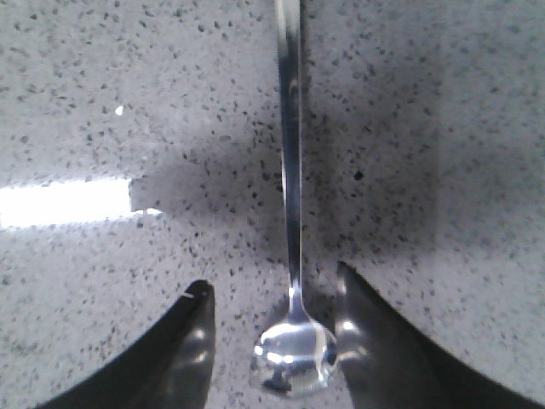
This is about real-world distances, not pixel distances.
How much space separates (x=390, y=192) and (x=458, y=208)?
0.03 meters

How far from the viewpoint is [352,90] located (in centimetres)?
14.8

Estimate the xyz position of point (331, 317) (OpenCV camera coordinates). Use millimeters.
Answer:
(25, 49, 169)

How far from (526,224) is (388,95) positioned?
7.6 cm

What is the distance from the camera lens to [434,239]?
16.4 centimetres

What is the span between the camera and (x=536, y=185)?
161 mm

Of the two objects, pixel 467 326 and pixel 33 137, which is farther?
pixel 467 326

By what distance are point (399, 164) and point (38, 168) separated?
0.424 feet

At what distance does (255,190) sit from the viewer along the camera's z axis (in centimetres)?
15.4

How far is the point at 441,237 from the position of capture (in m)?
0.16

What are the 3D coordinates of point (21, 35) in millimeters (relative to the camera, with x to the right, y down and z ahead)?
(-81, -52, 138)

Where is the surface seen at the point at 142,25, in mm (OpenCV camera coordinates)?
(-42, -55, 139)

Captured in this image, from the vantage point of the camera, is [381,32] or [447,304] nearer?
[381,32]

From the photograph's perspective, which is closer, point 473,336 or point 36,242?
point 36,242

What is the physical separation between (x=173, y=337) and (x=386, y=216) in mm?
102

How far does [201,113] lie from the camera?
0.481ft

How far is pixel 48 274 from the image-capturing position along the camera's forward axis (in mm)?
158

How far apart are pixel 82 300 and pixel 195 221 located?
0.05m

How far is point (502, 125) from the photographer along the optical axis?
6.07 inches

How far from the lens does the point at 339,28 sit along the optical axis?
0.469 ft

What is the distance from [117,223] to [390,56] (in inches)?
4.49
